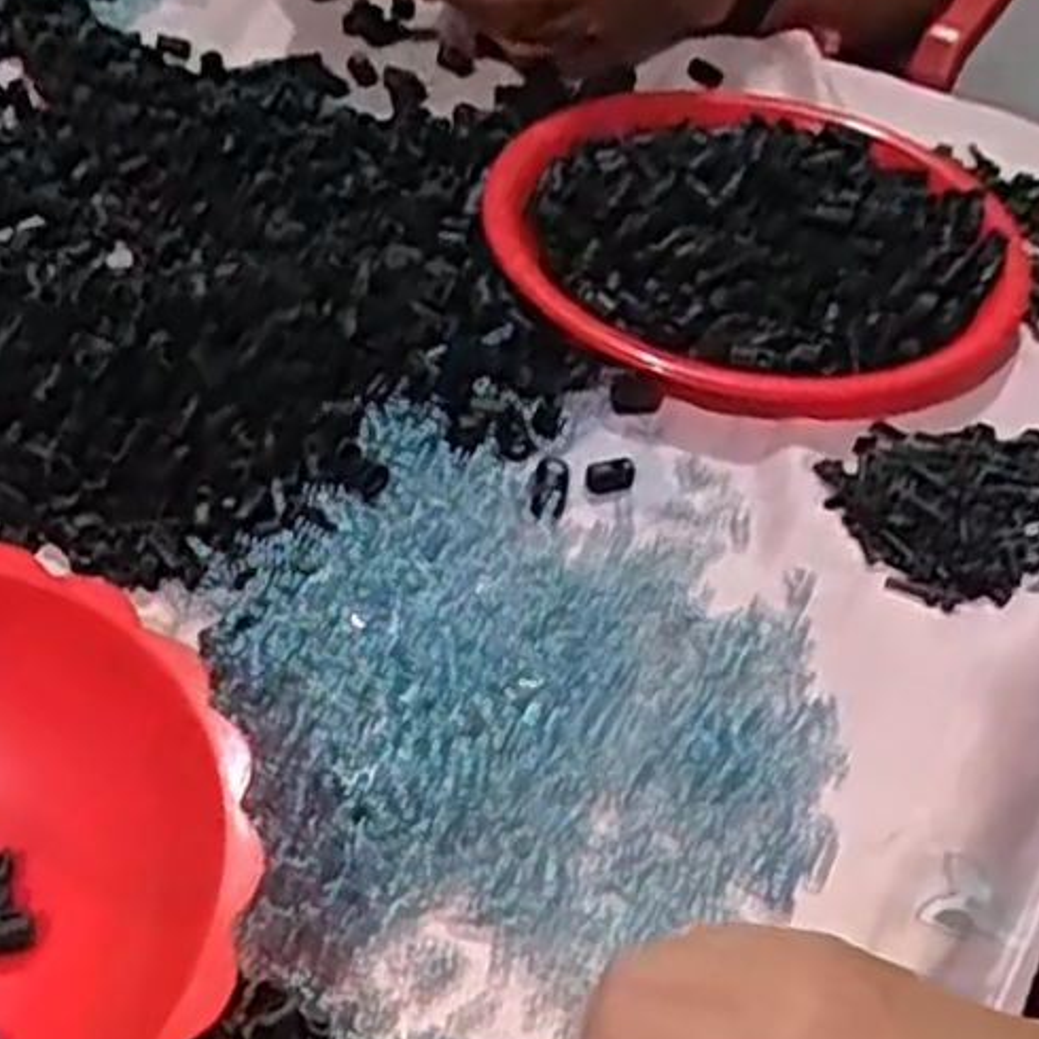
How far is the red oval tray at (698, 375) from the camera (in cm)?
69.6
